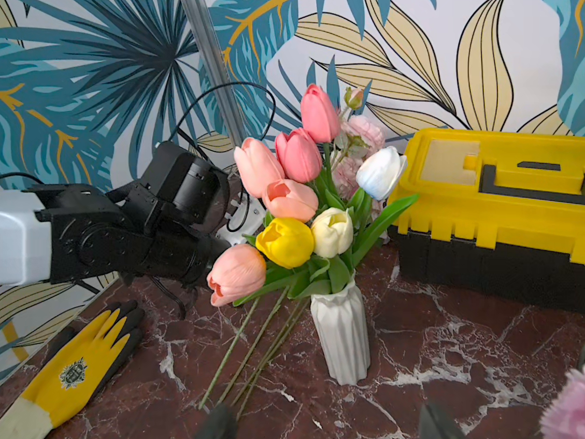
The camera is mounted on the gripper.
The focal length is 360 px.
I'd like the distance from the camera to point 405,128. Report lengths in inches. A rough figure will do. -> 26
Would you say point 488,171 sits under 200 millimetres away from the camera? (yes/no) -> no
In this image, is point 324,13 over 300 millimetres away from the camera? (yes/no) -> yes
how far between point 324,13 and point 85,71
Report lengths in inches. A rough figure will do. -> 17
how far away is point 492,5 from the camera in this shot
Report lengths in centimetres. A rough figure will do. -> 46
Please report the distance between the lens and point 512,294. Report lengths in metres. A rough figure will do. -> 0.50
